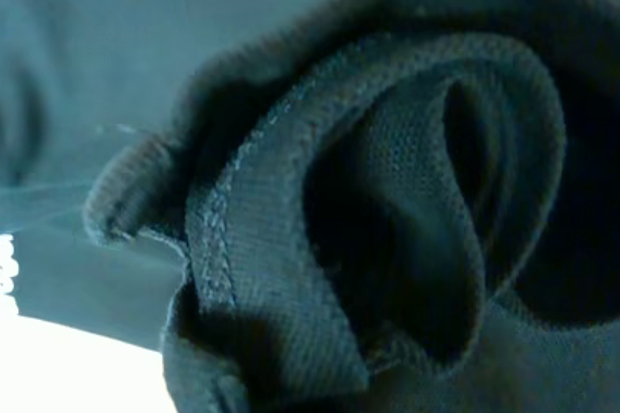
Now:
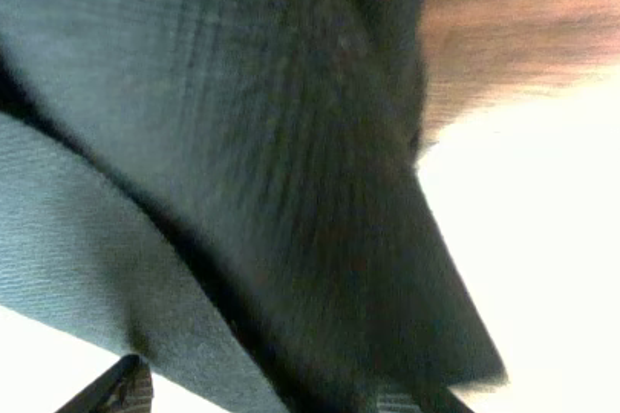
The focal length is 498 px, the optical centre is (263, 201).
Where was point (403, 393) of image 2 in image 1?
on the gripper
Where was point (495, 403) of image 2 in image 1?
out of view
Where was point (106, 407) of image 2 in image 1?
on the gripper
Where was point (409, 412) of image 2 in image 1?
on the gripper
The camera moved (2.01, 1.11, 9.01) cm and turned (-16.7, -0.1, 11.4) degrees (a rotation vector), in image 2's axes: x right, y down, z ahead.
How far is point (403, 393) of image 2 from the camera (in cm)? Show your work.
Same point in image 1: it moves with the camera, so can't triangulate
Depth by eye ≈ 8.3 cm
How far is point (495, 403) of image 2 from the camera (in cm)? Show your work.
Same point in image 1: out of view, so can't triangulate
Depth by eye ≈ 16.8 cm
